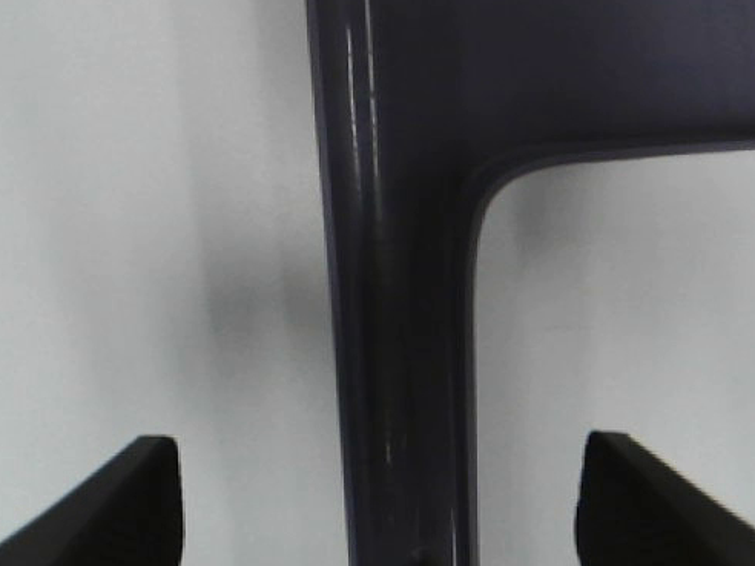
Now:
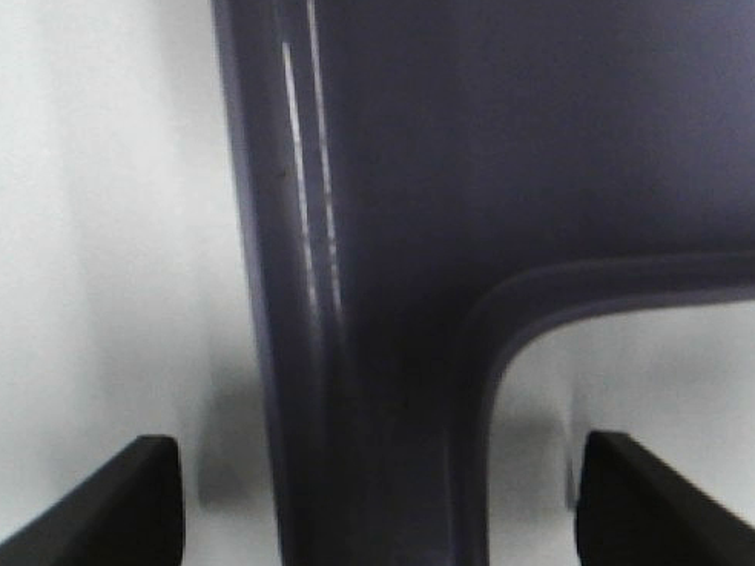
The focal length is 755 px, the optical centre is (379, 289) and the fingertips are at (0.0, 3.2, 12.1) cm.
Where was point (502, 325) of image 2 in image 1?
[487, 178]
